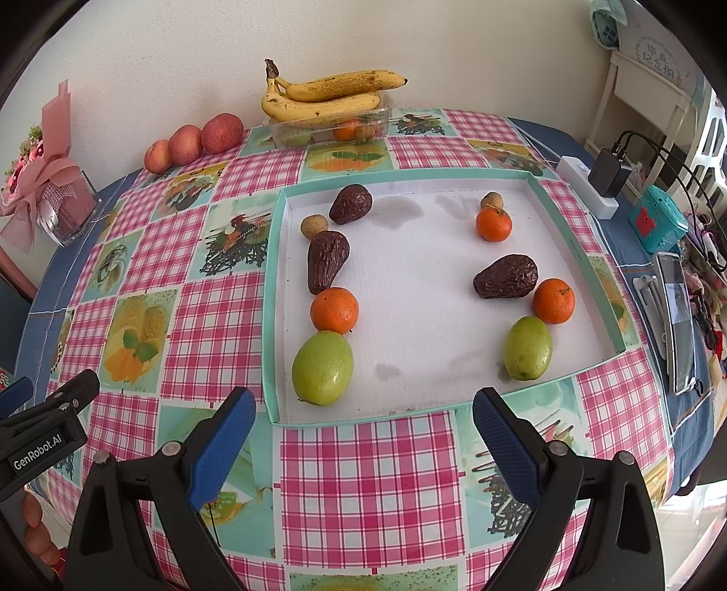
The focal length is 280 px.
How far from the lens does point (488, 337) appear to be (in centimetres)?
20.3

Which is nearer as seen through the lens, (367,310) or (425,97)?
(367,310)

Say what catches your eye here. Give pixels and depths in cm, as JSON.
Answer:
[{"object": "power strip", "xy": [586, 186], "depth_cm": 27.2}, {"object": "dark avocado", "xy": [507, 276], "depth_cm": 19.7}, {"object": "shallow teal-rimmed tray", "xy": [272, 318], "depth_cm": 20.5}, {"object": "small brown fruit", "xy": [492, 200], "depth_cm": 24.9}, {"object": "green mango", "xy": [322, 368], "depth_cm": 16.7}]

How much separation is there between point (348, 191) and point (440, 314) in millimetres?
141

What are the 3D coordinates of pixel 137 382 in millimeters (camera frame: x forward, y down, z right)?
(202, 68, -221)

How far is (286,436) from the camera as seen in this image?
0.181 metres

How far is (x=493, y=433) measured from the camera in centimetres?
8.6

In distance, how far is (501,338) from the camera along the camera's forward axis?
0.202m

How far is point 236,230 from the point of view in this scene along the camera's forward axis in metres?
0.283

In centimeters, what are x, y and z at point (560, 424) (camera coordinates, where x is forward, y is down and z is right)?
(16.6, 8.8, 15.6)

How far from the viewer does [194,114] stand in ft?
1.234

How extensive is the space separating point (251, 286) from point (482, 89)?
0.542 meters

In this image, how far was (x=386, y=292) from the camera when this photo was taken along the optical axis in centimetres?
22.7

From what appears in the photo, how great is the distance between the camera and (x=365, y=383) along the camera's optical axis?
194mm

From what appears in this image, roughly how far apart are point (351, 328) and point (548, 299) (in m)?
0.158

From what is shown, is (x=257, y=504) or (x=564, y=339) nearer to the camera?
(x=257, y=504)

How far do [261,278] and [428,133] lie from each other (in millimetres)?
343

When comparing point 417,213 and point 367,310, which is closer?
point 367,310
